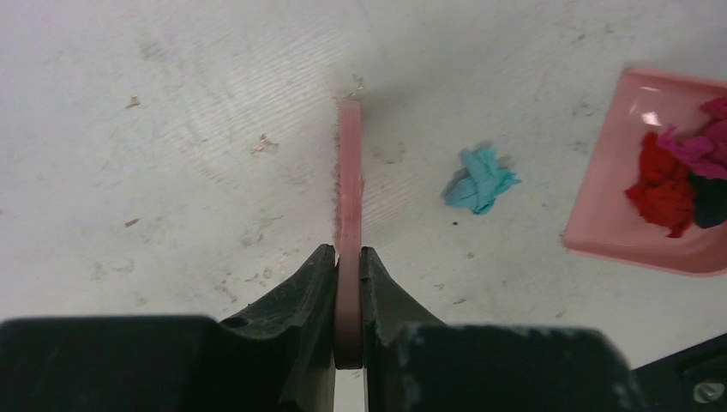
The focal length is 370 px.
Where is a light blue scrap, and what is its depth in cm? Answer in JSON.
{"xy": [488, 180], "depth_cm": 28.1}
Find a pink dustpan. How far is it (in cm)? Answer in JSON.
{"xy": [659, 98], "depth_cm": 27.3}
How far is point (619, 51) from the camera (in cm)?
26.3
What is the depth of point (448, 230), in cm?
30.4
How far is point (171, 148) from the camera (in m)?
0.27
